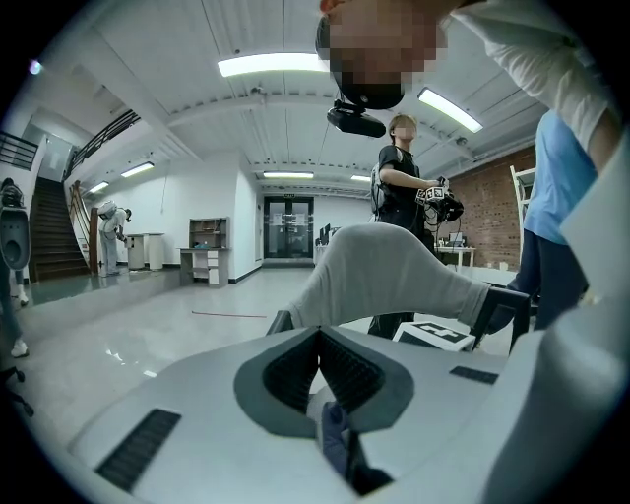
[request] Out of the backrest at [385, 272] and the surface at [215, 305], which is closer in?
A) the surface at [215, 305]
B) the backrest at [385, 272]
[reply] B
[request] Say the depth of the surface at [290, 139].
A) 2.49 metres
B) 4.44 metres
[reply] A
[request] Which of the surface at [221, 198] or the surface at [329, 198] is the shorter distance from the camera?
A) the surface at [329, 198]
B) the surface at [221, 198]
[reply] B
